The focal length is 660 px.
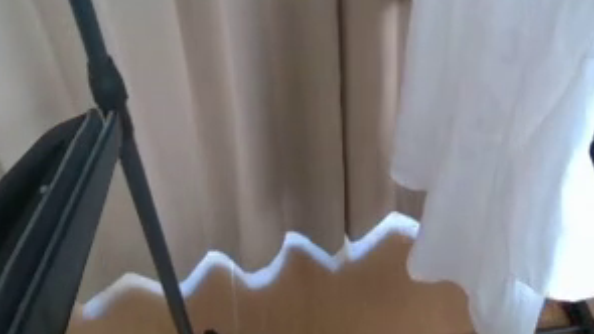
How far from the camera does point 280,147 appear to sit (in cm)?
132.2

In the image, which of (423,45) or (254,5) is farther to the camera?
(254,5)

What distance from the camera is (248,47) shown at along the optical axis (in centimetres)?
112.8

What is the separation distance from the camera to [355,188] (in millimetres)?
1363

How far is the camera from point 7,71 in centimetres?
111.1

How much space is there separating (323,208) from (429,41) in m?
0.67

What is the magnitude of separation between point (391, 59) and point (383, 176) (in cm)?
30.3

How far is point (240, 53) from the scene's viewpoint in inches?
44.54

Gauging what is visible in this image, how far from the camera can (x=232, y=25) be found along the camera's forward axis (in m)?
1.09

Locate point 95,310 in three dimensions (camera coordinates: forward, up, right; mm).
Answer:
(1492, -322, -451)

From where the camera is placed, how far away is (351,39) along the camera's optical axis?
1.11 meters

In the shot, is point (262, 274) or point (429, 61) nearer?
point (429, 61)

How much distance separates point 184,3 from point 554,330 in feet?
3.19

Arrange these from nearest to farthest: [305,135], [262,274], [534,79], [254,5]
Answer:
1. [534,79]
2. [254,5]
3. [305,135]
4. [262,274]

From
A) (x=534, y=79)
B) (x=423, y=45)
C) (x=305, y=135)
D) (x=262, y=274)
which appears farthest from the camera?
(x=262, y=274)

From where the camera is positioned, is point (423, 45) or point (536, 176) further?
point (423, 45)

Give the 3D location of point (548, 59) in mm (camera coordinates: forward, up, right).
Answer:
(589, 97, 226)

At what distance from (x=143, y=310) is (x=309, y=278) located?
37.5 centimetres

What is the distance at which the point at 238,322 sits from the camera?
1.44 metres

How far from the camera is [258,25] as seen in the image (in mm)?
1108

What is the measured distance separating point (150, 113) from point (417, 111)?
1.738 ft

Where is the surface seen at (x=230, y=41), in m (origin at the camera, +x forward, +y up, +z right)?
(1.105, 0.211, -0.111)

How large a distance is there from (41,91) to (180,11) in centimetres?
29.7
